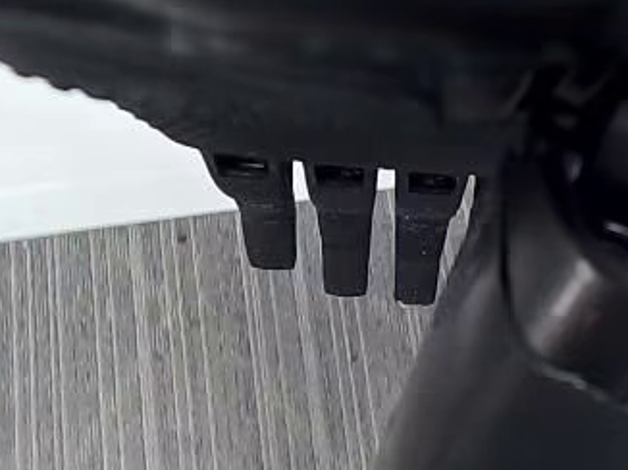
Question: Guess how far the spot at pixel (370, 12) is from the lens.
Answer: 5.1 centimeters.

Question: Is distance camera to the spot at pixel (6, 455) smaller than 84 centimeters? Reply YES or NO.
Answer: YES

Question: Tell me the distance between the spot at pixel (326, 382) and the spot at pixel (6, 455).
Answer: They're about 33.5 centimeters apart.

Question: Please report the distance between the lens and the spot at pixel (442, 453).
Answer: Around 6.2 centimeters.

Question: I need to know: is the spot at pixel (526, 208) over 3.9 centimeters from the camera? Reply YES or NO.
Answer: YES

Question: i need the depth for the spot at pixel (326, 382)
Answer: It's roughly 62.4 centimeters from the lens.

